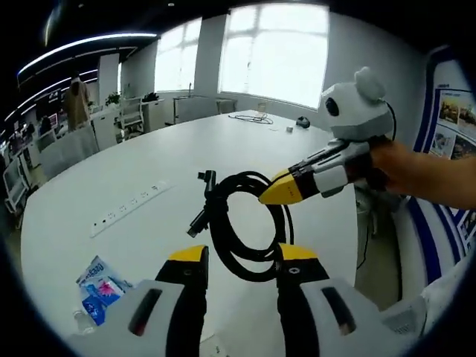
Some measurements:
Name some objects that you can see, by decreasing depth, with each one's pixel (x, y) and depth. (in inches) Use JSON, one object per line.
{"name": "white power strip", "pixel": [115, 214], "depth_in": 12.5}
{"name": "coiled black cable", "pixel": [227, 245], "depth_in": 4.3}

